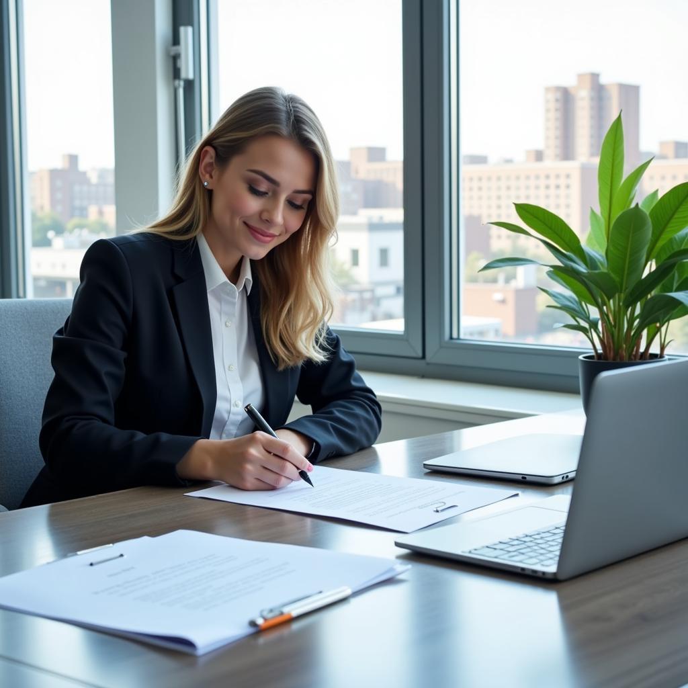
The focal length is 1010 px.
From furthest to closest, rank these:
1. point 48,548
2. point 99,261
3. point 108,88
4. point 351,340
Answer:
point 108,88, point 351,340, point 99,261, point 48,548

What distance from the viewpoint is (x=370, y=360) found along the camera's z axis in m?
2.96

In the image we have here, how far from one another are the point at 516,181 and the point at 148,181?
4.36 feet

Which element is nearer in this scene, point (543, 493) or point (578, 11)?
point (543, 493)

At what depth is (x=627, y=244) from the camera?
170 centimetres

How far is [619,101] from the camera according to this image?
234 cm

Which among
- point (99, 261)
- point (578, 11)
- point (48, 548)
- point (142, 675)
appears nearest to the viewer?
point (142, 675)

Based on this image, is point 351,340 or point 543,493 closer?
point 543,493

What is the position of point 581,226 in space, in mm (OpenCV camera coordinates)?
(573, -285, 2443)

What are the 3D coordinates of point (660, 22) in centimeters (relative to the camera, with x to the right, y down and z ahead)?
(71, -72, 227)

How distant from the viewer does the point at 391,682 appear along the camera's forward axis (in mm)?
747

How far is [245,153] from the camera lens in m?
1.84

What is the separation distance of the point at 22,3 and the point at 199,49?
1.24 metres

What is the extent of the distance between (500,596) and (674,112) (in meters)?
1.62

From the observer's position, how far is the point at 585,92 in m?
2.41

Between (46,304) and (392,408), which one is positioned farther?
(392,408)

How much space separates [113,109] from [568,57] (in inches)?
65.0

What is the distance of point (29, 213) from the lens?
13.5 feet

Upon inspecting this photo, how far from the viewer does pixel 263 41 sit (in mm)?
3188

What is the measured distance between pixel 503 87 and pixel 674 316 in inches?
42.9

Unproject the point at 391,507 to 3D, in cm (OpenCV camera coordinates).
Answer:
(6, 21, 128)

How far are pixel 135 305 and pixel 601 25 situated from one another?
1.34m

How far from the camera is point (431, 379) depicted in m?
2.79
